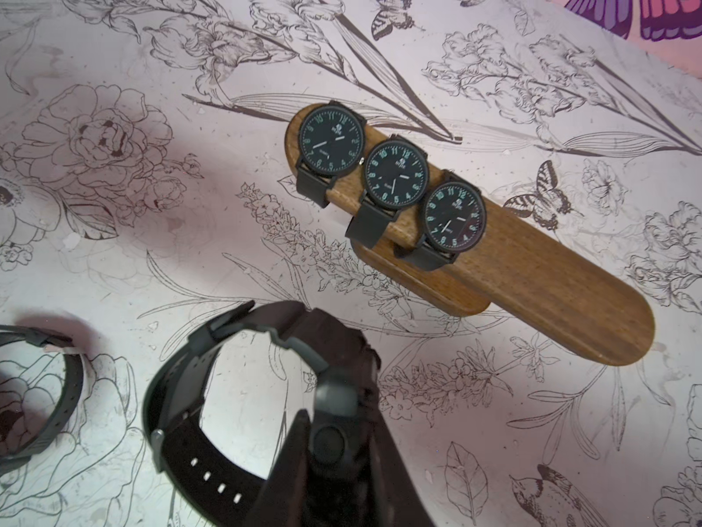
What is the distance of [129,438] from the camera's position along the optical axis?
19.0 cm

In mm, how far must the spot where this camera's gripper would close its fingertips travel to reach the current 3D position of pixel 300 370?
134

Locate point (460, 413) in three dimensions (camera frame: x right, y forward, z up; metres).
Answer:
(0.085, 0.239, -0.110)

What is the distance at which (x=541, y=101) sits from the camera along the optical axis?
1.161ft

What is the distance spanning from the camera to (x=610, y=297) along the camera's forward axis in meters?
0.191

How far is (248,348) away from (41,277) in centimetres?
15.6

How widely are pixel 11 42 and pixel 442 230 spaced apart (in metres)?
0.396

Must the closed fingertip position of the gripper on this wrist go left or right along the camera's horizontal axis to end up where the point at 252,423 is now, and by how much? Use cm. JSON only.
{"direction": "left", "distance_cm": 6.6}

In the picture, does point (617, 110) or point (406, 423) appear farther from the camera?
point (617, 110)

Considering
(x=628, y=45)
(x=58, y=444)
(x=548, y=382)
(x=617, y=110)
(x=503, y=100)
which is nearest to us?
(x=58, y=444)

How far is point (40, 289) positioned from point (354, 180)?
0.766 feet

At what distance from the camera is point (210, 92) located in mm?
269

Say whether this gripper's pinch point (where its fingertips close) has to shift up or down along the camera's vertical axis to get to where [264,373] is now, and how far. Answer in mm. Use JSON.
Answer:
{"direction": "down", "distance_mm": 26}

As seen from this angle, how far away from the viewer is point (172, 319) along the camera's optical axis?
21.3 cm

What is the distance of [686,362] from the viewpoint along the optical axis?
29.6cm

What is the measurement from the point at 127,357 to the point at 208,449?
0.467ft

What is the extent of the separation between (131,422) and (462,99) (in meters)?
0.404

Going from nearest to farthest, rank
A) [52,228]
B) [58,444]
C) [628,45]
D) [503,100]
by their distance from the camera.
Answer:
[58,444], [52,228], [503,100], [628,45]

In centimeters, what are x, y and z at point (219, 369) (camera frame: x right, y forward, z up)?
(-9.6, 21.1, -7.2)

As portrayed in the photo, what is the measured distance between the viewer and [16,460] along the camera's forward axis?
0.514ft

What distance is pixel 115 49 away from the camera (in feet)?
0.857

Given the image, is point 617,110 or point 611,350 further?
point 617,110

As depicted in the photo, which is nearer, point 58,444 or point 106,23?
point 58,444

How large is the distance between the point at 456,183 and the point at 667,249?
1.029 feet

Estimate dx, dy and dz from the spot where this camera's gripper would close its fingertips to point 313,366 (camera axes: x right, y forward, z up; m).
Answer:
(-0.006, -0.015, 0.023)

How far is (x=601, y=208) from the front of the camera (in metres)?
0.327

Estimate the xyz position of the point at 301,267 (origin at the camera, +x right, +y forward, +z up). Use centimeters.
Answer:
(-4.2, 24.3, -0.3)
